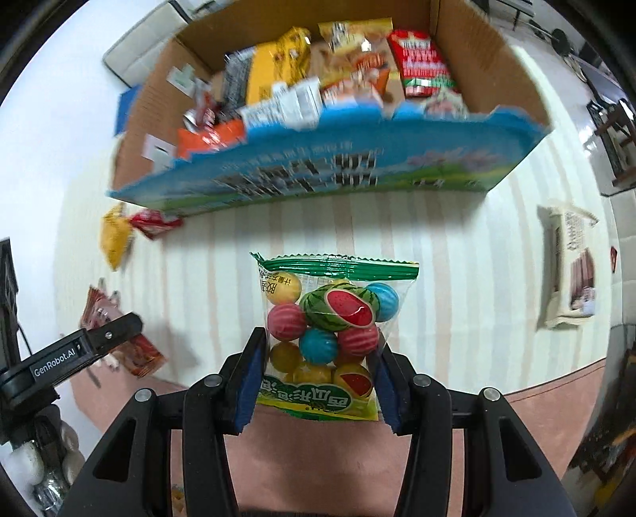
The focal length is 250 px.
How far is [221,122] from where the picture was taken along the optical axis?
209 millimetres

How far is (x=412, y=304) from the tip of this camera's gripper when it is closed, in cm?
9.9

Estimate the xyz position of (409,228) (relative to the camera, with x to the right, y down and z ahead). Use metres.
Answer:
(0.078, -0.034, 0.195)

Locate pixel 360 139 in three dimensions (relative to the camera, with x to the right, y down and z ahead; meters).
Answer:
(0.023, -0.070, 0.118)

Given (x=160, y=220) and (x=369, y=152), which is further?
(x=160, y=220)

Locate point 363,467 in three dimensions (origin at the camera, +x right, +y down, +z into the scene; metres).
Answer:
(0.048, 0.204, 0.189)

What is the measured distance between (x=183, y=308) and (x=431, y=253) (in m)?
0.263

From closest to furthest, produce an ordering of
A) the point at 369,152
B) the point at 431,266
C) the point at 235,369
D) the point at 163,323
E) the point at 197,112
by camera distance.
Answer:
the point at 235,369
the point at 369,152
the point at 431,266
the point at 197,112
the point at 163,323

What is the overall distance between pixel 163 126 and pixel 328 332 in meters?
0.279

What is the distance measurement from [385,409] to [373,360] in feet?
0.070

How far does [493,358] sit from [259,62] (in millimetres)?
380

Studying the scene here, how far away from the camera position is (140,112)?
0.553 ft

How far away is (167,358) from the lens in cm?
25.7

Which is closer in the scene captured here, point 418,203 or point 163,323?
point 418,203

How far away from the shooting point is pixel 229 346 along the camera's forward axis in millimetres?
232

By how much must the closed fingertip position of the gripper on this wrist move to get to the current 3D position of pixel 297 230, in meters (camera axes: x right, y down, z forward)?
(-0.019, -0.072, 0.090)

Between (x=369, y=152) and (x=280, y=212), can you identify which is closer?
(x=369, y=152)

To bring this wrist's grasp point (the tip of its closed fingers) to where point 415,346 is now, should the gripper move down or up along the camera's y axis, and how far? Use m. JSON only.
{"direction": "down", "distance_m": 0.028}

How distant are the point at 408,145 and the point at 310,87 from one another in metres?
0.121

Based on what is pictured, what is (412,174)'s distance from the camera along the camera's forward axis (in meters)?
0.163

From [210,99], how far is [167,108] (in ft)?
0.177

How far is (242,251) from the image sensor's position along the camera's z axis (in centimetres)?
23.3

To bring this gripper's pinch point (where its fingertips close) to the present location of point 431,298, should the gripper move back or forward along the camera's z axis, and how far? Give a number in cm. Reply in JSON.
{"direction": "forward", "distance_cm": 5.7}

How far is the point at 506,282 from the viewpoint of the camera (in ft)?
0.552

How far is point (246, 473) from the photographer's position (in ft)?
0.729

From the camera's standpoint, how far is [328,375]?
95 millimetres

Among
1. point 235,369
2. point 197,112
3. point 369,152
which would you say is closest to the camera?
point 235,369
